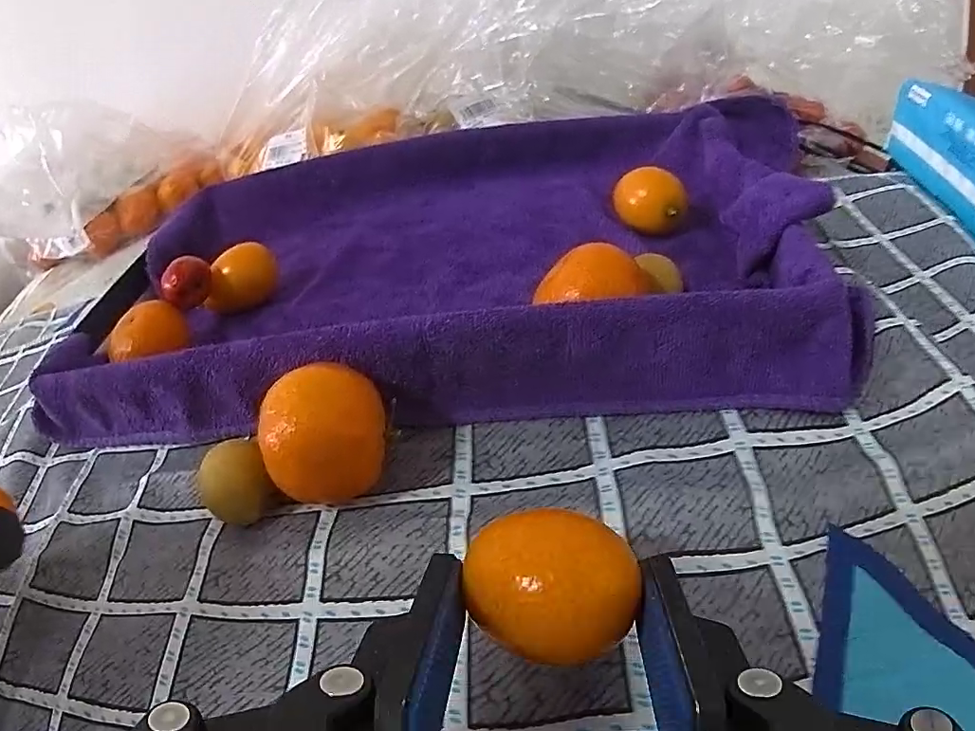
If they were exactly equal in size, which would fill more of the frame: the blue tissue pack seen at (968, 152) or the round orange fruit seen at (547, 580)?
The round orange fruit

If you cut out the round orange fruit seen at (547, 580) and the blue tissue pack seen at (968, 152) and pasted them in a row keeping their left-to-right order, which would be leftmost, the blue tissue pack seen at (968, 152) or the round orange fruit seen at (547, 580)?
The round orange fruit

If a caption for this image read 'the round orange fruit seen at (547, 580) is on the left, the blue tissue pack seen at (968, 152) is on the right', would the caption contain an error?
No

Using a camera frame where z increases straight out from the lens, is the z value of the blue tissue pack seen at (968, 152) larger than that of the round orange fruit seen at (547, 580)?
Yes

